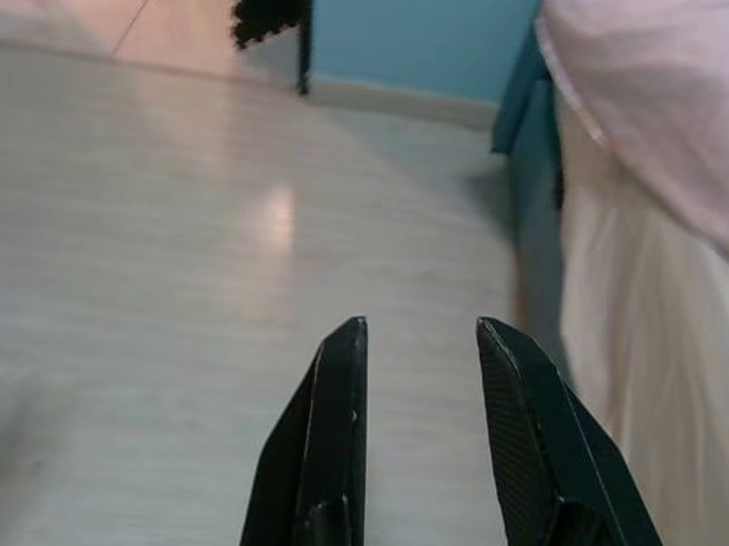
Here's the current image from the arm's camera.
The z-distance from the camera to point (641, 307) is 0.52 metres.
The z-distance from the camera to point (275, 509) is 0.07 metres.
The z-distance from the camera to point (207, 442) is 0.79 metres.
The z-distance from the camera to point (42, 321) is 0.86 metres.
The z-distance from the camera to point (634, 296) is 0.53 metres.
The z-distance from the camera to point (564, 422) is 0.08 metres.
